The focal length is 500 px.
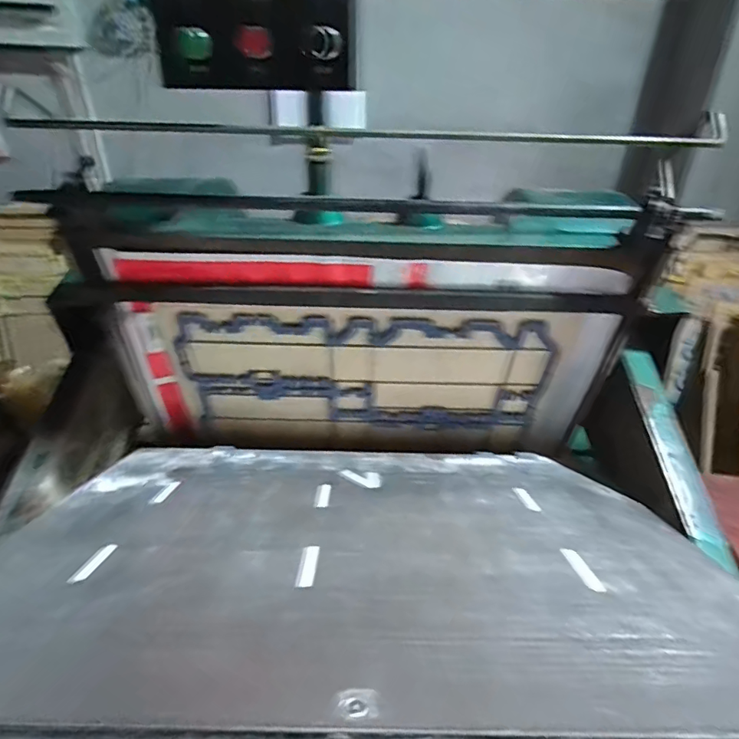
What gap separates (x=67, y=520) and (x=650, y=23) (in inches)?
102.81

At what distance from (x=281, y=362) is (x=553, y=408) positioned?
0.59 meters

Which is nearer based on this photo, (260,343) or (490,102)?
(260,343)

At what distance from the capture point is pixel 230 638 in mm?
513

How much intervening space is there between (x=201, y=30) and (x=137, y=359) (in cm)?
68.4

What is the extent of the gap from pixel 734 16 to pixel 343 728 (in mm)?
2479

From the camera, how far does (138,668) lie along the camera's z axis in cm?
46.9

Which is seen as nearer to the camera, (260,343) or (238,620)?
(238,620)

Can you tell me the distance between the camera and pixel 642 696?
17.46 inches

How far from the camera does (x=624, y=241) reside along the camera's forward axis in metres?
0.83

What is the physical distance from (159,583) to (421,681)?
0.33m

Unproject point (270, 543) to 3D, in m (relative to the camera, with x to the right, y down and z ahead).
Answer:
(-0.139, 0.243, 0.701)

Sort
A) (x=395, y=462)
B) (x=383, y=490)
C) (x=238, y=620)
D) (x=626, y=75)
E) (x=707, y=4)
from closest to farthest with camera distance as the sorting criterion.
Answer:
(x=238, y=620) < (x=383, y=490) < (x=395, y=462) < (x=707, y=4) < (x=626, y=75)

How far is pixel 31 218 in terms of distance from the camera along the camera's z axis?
7.423ft

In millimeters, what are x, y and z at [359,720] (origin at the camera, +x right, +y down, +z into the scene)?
(-8, 291, 415)

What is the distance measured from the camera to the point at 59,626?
516mm

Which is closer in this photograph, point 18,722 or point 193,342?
point 18,722

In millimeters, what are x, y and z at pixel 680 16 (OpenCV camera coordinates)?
(1231, -1398, 1986)

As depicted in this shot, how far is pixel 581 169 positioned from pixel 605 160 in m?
0.15

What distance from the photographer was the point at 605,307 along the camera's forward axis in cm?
90.4

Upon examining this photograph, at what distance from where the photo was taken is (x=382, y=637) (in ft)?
1.67

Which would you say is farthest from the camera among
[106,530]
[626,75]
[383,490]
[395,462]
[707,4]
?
[626,75]

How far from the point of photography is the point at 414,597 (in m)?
0.57
